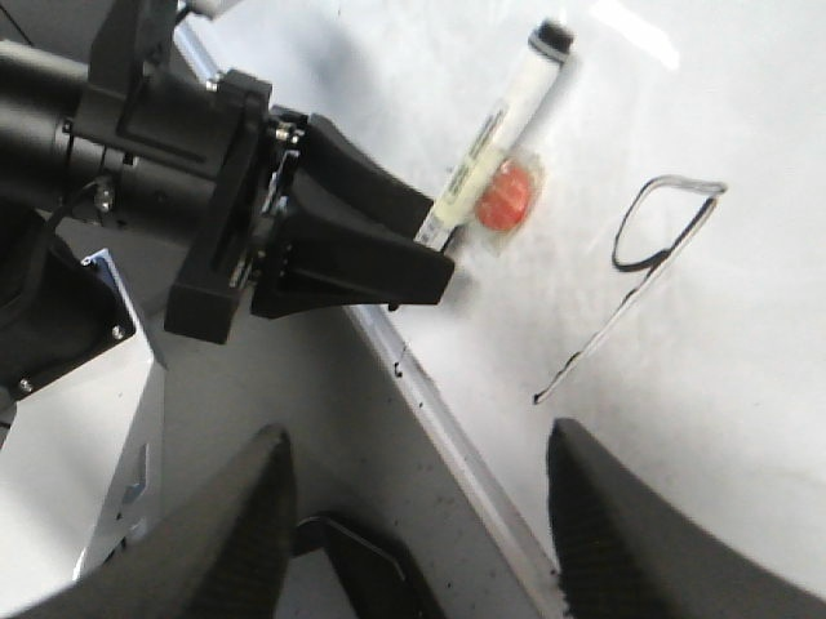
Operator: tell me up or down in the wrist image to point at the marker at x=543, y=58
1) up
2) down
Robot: 1
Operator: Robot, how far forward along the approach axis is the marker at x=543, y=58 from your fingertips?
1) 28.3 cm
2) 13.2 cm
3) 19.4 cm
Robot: 2
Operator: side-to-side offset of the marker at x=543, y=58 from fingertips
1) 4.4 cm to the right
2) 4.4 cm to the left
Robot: 1
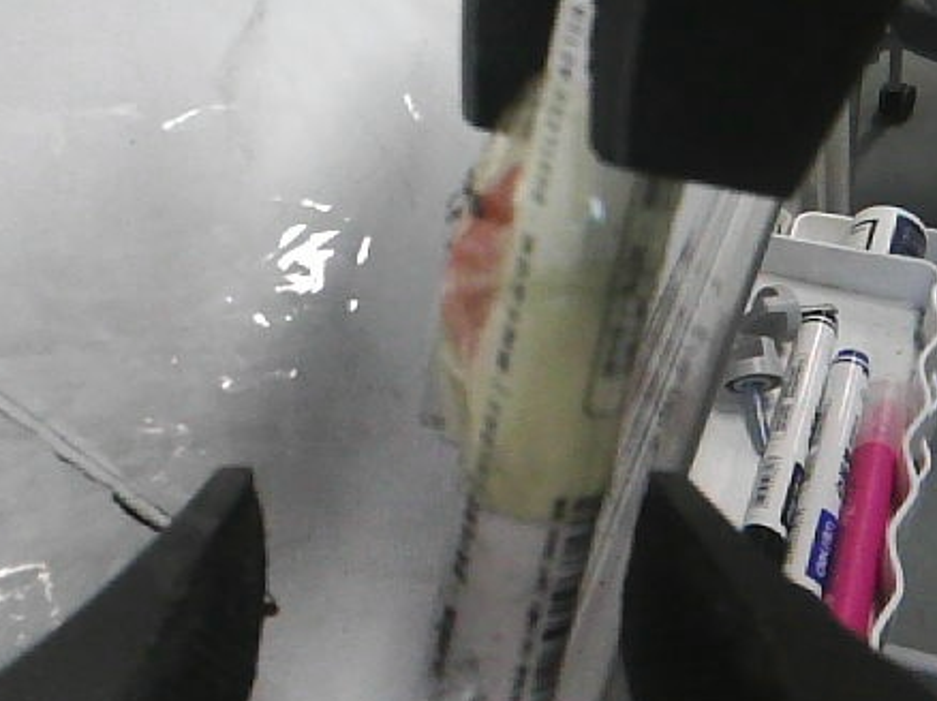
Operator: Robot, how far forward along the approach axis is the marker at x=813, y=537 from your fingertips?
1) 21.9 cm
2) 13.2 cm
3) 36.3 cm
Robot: 1
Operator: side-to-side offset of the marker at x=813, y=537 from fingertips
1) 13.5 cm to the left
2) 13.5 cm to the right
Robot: 2
